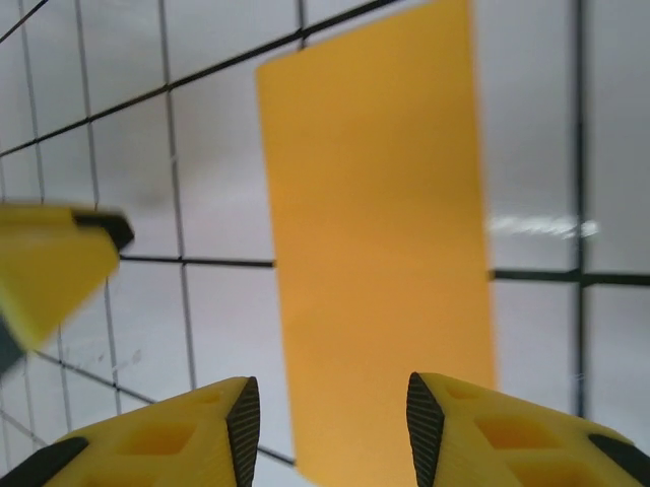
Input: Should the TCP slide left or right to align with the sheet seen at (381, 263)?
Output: right
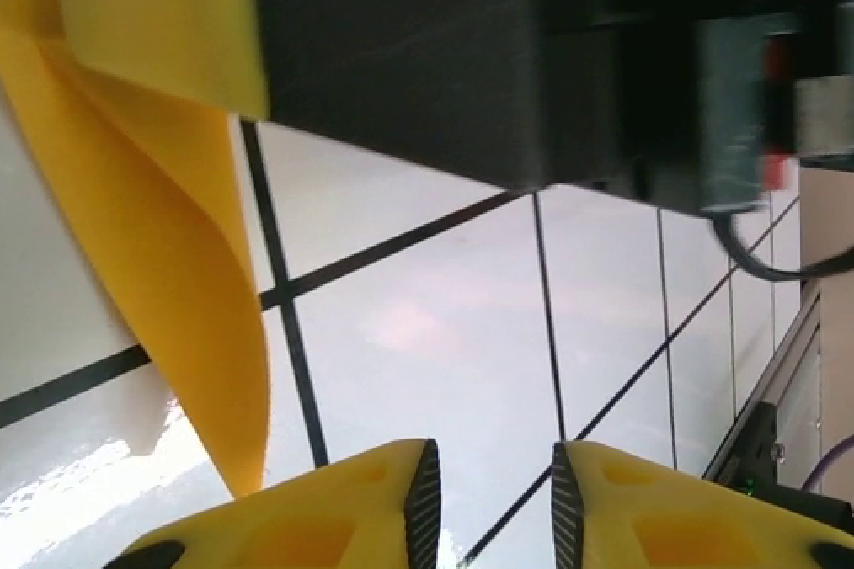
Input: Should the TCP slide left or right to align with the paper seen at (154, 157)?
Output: left
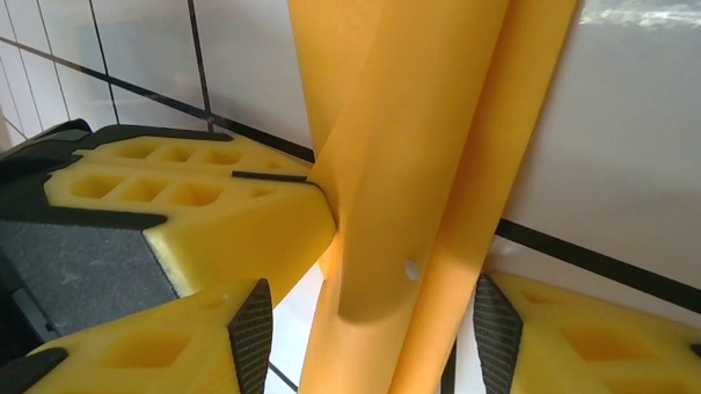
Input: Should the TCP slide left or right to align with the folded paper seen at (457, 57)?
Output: right
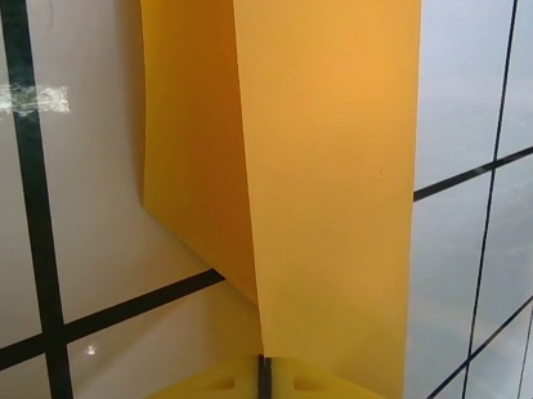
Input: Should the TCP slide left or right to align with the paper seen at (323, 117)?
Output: right
